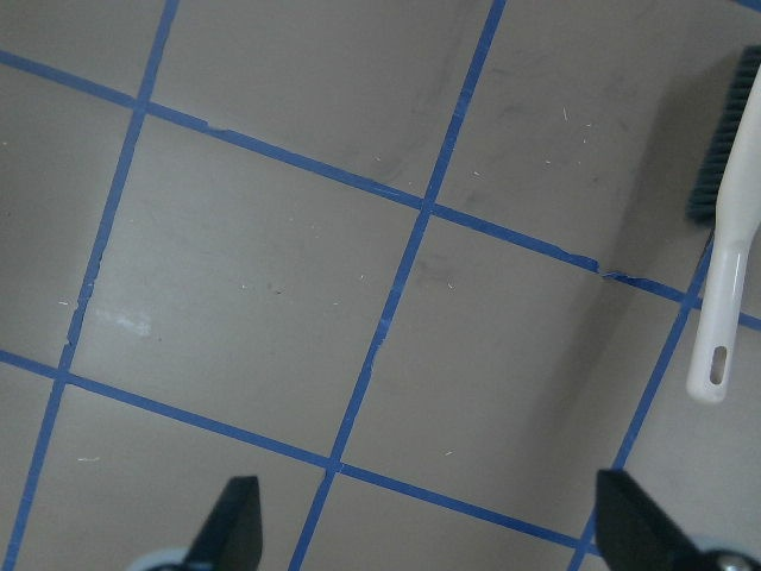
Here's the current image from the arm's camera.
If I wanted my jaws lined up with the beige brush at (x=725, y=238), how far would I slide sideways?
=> Right by 23.7 centimeters.
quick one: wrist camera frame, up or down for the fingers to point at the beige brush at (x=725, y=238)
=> Up.
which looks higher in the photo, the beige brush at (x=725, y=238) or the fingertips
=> The beige brush at (x=725, y=238).
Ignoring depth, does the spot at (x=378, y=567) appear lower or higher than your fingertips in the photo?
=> Lower.
